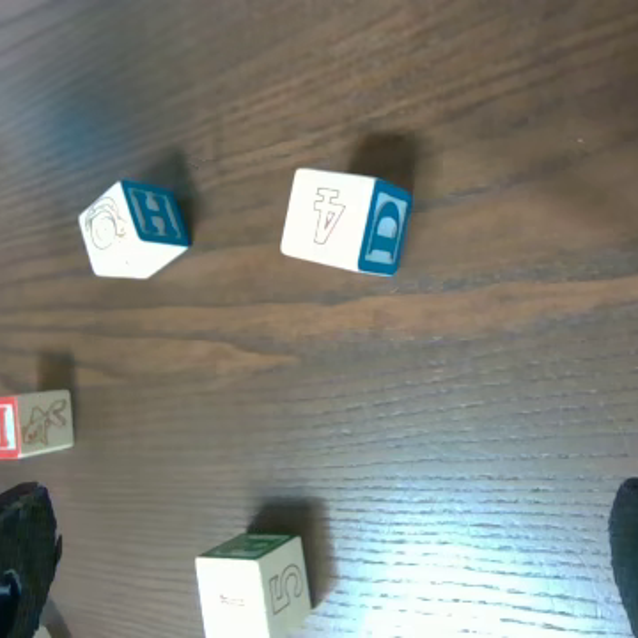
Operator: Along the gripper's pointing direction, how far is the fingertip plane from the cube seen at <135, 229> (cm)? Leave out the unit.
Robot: 15.4
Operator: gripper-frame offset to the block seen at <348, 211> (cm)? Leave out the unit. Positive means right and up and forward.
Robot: [0.7, 2.6, 10.7]
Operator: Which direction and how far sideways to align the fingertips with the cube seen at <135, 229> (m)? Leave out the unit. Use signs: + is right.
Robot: -0.077
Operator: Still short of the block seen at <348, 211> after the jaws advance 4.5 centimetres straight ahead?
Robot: yes
